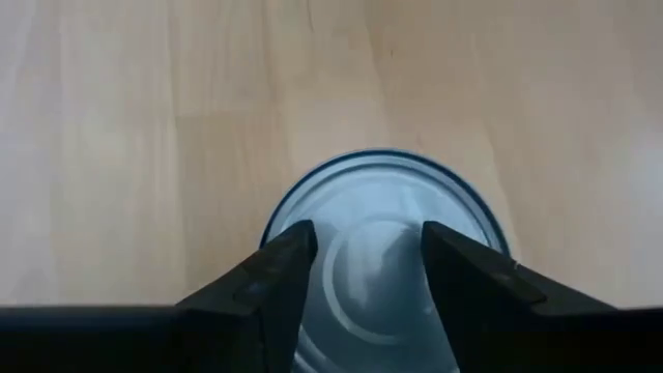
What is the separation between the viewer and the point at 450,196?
0.122 metres

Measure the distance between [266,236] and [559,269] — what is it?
0.123 m

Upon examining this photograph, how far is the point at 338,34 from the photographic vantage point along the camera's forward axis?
6.02 inches

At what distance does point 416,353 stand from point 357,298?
2.7 cm

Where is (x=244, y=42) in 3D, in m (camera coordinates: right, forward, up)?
(-0.038, 0.146, 0.063)

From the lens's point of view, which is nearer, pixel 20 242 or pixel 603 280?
pixel 20 242

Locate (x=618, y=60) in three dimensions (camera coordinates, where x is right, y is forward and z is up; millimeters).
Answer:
(147, 170, 64)

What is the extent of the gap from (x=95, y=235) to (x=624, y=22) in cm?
26.8

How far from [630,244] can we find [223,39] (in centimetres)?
20.1

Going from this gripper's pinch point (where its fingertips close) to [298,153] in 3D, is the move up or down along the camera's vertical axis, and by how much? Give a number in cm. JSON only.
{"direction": "up", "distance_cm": 3.2}

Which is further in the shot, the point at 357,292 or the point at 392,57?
the point at 392,57

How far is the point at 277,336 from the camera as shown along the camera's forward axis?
0.072 metres

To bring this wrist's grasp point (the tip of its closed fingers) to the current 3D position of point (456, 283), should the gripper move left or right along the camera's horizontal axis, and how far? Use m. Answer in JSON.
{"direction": "right", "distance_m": 0.020}

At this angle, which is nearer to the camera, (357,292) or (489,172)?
(357,292)

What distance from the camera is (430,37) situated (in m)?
0.159

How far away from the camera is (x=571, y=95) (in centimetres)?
16.2

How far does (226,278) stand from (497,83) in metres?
0.150

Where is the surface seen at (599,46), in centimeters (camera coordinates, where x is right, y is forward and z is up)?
(13.7, 17.1, 7.2)

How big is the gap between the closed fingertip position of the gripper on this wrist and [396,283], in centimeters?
1.7

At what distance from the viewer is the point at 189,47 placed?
0.143 metres

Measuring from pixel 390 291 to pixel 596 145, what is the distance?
0.128 metres

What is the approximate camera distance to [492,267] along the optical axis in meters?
0.074

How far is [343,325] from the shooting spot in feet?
0.353

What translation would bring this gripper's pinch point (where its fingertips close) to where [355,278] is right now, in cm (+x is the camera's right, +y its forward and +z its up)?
(-0.2, 0.1, -1.1)

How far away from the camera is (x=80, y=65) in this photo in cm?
13.5
